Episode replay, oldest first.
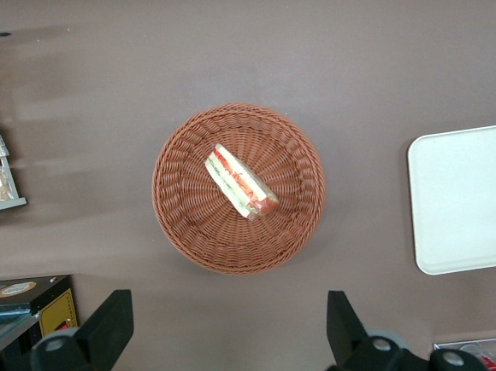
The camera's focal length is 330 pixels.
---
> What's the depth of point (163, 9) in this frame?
58 cm
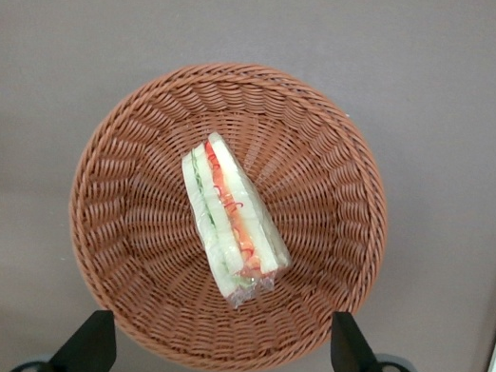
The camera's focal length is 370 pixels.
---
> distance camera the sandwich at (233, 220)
29 cm
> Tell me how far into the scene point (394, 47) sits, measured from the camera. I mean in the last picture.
36 cm
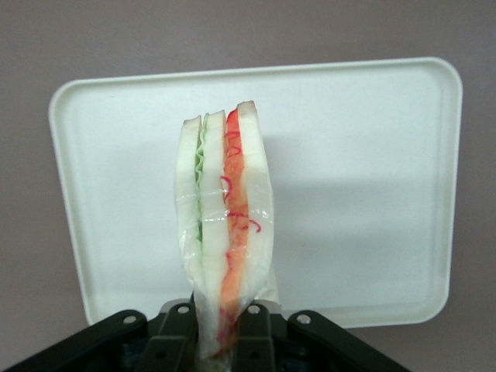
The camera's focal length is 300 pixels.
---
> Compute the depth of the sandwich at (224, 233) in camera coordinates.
14 cm
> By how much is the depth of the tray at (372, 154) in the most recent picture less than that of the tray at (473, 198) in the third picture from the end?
31 cm
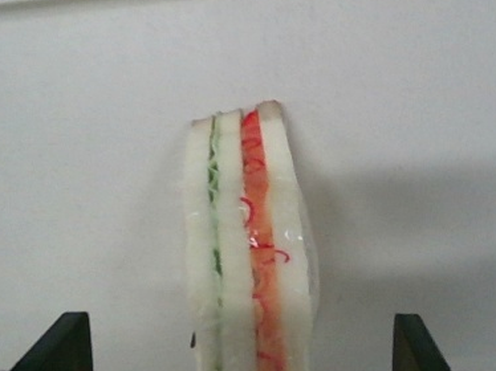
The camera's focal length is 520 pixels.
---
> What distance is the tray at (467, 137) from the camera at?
26 cm
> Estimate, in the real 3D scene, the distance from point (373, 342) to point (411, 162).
10 cm
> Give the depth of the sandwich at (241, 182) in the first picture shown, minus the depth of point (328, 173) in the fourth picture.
25 cm
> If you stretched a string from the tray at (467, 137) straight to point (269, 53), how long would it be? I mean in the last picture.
11 cm
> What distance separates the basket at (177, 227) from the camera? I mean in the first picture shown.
59 cm
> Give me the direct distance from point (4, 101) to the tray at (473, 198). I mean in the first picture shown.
88 cm
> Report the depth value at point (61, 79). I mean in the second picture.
38 cm
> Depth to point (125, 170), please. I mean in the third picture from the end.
37 cm
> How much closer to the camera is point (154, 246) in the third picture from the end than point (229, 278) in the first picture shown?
25 cm
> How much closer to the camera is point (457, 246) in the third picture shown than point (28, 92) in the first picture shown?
30 cm
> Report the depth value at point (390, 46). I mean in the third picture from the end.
36 cm
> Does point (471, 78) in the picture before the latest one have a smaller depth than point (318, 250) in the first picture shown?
yep
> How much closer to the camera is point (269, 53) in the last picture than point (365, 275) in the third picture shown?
6 cm
